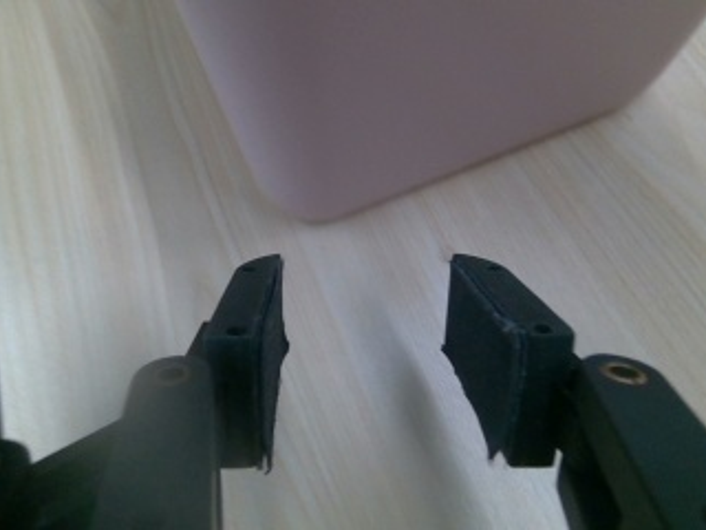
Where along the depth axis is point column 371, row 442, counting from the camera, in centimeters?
13.9 cm
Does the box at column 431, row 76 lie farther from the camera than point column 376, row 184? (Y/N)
N
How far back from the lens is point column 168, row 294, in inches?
6.3 in
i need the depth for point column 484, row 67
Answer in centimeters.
12.5 cm
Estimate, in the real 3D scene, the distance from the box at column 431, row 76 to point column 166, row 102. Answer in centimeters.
12.2 cm
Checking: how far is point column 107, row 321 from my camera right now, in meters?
0.157 m
